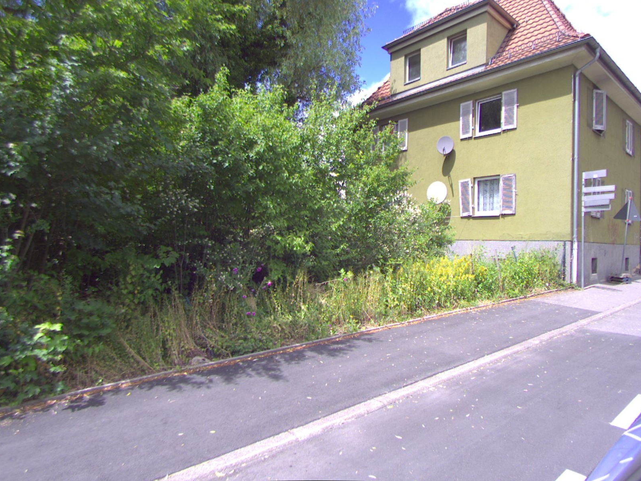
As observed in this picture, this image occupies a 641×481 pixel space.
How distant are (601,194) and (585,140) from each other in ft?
6.35

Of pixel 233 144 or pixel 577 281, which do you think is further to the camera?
pixel 577 281

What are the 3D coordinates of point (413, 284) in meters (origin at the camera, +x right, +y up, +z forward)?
(1.75, -0.80, 7.54)

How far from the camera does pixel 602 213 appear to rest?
13605 mm

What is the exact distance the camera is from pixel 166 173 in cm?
498

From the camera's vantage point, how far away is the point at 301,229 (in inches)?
274

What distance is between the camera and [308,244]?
6.04m

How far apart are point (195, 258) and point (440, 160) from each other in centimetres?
1144

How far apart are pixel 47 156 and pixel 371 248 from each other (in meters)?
6.13

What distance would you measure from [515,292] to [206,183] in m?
7.51

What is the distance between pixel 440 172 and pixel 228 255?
11.3m

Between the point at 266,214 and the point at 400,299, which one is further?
the point at 400,299

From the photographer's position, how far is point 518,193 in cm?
1309

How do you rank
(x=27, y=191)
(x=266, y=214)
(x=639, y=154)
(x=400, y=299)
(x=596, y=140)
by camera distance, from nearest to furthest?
(x=27, y=191) < (x=266, y=214) < (x=400, y=299) < (x=596, y=140) < (x=639, y=154)

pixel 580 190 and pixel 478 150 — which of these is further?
pixel 478 150

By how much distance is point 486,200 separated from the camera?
14.3 meters

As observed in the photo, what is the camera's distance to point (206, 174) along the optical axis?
5.59m

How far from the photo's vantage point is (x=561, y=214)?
12.1 m

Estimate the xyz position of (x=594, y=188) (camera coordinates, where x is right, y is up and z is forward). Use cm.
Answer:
(801, 145, 1171)

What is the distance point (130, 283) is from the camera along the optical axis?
5008 mm

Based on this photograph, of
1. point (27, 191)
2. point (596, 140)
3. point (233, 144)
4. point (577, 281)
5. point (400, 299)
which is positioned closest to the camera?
point (27, 191)

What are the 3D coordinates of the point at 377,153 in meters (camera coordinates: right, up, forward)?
(1.31, 1.93, 9.15)

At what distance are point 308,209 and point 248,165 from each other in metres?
1.32
